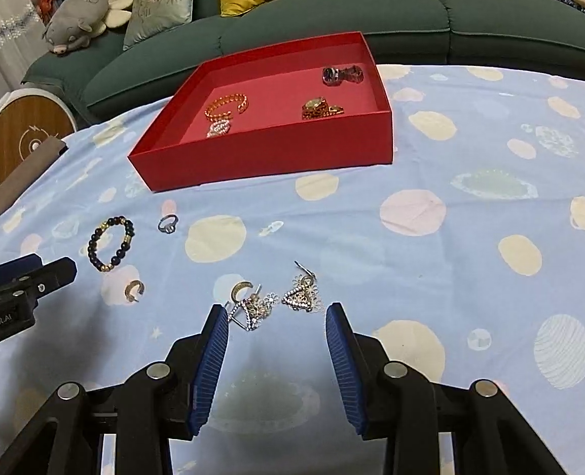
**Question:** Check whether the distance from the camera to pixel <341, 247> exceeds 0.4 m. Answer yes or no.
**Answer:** No.

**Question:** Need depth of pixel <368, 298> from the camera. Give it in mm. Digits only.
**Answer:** 178

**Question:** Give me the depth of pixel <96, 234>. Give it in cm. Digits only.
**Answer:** 28.1

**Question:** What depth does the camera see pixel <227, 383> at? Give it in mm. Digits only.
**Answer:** 164

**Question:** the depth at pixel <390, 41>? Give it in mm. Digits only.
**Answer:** 724

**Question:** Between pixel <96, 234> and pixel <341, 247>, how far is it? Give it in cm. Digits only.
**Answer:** 25.0

